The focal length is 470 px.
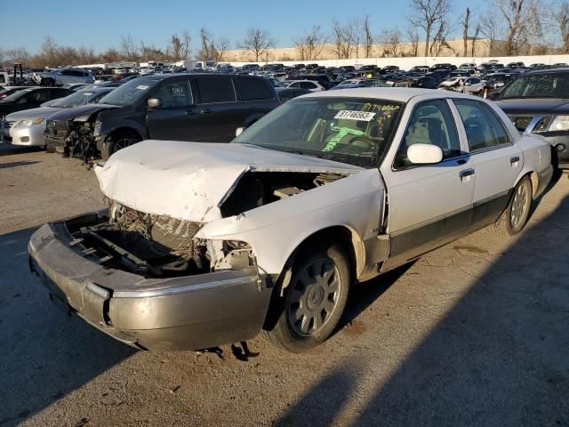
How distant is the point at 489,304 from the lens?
12.6 ft

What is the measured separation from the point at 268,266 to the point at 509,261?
10.2 ft

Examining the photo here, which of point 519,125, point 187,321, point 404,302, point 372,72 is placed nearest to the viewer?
point 187,321

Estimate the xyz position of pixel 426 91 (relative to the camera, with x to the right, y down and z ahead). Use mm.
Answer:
(1293, -1115, 4293)

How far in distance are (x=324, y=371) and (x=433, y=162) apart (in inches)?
66.6

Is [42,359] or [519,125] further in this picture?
[519,125]

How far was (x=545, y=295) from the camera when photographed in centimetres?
400

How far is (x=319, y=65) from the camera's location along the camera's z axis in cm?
6375

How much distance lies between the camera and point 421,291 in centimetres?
409

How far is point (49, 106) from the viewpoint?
12.4 meters

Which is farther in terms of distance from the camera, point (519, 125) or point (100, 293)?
point (519, 125)

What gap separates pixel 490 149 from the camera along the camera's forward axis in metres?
4.60

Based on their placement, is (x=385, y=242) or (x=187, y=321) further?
(x=385, y=242)

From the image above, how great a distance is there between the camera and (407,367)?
3.01 metres

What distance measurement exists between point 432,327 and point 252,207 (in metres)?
1.64

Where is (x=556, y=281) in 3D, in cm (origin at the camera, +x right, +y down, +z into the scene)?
(246, 62, 427)

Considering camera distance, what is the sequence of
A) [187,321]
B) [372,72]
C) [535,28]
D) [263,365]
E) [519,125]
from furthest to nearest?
1. [535,28]
2. [372,72]
3. [519,125]
4. [263,365]
5. [187,321]

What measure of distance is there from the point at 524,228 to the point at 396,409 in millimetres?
3954

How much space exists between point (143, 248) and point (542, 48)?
75.4m

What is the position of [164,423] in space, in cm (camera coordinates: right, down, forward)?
(-65, 113, 253)

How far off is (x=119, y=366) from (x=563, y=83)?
9.32m

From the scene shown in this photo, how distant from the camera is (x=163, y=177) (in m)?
3.08

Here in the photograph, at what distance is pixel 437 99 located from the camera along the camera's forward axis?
4172 mm
